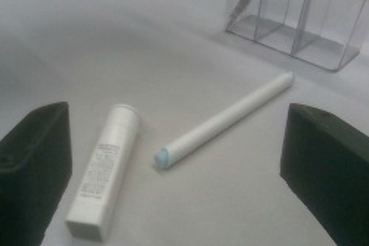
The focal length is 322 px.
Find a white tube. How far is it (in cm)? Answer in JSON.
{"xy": [104, 170], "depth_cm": 18.4}
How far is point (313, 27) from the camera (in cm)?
28.1
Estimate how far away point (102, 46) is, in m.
0.34
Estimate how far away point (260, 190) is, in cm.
19.5
